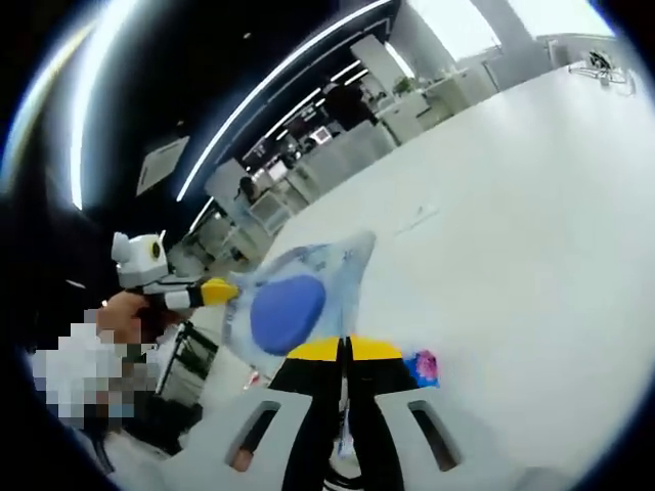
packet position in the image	[292, 307]
